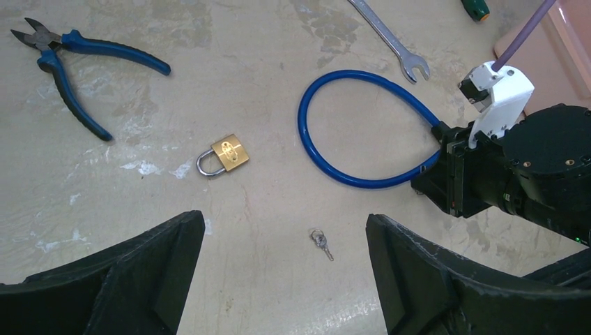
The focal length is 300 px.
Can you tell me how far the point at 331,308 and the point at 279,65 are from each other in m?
0.316

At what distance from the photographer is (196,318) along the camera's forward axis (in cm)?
30.7

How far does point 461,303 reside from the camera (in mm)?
65

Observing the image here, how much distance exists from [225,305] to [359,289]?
0.160 metres

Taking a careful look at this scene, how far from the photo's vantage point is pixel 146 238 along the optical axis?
4.03 inches

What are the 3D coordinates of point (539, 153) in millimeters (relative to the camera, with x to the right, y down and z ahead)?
(164, -11, 203)

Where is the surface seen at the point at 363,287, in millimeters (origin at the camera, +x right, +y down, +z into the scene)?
(78, 144, 366)

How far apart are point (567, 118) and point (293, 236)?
27.1 cm

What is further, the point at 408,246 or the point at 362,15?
the point at 362,15

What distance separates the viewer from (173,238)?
112 millimetres

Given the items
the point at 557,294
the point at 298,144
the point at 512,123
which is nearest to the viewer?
the point at 557,294

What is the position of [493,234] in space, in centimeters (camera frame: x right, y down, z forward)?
(28.9, 9.6, 44.2)

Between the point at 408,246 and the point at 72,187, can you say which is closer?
the point at 408,246

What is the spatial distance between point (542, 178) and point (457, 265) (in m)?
0.167

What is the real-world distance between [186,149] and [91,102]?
0.373 feet

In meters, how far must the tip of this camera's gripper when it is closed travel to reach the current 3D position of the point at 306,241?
0.221

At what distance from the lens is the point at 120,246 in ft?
0.317

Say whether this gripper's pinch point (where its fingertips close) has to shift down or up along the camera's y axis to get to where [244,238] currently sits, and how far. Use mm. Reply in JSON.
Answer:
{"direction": "down", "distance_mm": 53}

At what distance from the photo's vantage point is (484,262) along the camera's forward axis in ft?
1.397

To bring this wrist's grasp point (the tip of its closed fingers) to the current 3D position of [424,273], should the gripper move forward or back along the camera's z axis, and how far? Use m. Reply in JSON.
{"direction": "back", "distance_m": 0.065}

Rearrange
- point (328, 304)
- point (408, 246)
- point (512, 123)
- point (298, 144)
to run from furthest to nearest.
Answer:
point (298, 144) → point (328, 304) → point (512, 123) → point (408, 246)

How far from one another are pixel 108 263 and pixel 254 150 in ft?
0.956

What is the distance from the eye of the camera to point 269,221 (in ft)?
1.157

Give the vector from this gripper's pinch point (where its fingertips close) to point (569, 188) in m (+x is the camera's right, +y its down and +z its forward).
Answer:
(0.187, -0.012, 0.049)

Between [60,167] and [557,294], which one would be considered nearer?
[557,294]

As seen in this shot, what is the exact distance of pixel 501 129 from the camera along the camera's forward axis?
29.7 cm

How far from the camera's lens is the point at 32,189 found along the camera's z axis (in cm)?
29.3
